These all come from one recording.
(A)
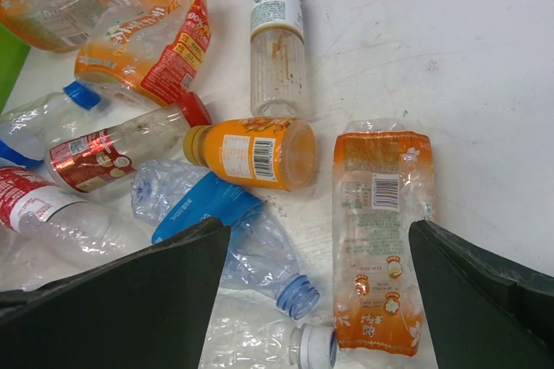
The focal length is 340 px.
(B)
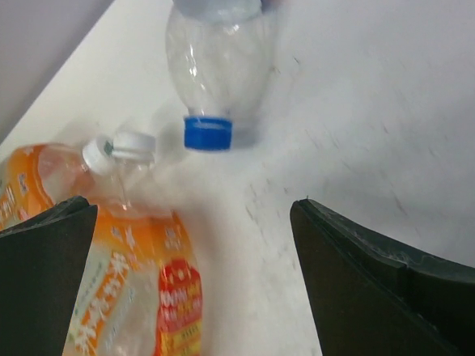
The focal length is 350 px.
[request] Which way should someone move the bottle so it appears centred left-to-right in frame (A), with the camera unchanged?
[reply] right
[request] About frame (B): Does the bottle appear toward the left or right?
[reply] left
